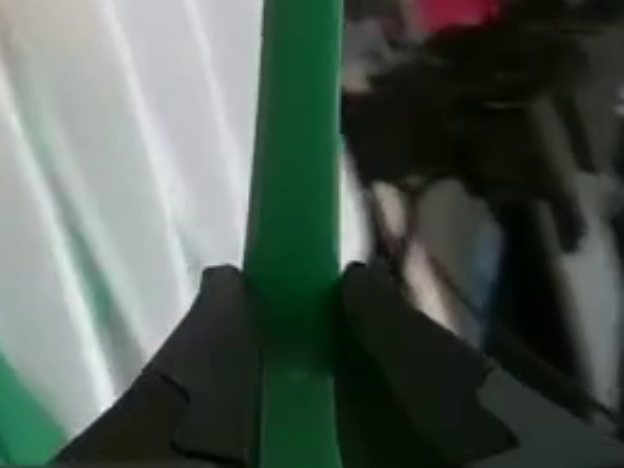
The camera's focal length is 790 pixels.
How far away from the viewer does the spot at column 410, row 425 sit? 6.9 centimeters
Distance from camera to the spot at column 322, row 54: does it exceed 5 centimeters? yes
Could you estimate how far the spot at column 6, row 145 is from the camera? 19.8 centimeters
